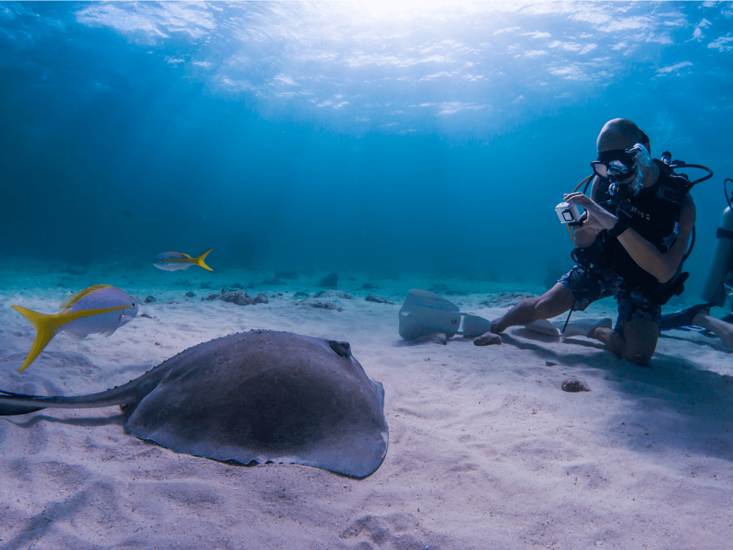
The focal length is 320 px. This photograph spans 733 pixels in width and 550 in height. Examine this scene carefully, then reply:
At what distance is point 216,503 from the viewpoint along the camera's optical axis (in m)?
1.59

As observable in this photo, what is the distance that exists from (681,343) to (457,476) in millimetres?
5747

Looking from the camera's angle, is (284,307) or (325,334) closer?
(325,334)

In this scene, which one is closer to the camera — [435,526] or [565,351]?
[435,526]

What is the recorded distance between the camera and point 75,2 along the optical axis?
2102cm

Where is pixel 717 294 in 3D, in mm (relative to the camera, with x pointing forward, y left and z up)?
(6918, -7642, -424)

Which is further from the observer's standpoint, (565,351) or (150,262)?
(150,262)

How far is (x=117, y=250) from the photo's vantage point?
45281 millimetres

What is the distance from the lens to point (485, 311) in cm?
784

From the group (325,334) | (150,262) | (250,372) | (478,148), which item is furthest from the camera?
(478,148)

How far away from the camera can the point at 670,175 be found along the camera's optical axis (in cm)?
351

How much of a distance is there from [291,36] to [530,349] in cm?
2919

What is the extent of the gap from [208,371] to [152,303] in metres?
6.97

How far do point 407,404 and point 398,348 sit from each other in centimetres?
177

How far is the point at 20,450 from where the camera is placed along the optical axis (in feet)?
6.22

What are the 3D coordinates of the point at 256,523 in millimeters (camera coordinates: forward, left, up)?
(1504, 520, -1175)

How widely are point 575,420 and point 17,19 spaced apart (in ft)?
125

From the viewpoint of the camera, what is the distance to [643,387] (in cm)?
329

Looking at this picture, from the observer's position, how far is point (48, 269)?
64.6 feet

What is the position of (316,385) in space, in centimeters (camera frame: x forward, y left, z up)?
(208, 33, -72)

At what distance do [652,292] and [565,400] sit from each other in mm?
2204

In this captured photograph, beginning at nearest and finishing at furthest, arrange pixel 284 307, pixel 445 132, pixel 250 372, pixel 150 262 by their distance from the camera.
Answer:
pixel 250 372, pixel 284 307, pixel 150 262, pixel 445 132

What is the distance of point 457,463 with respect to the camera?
83.0 inches
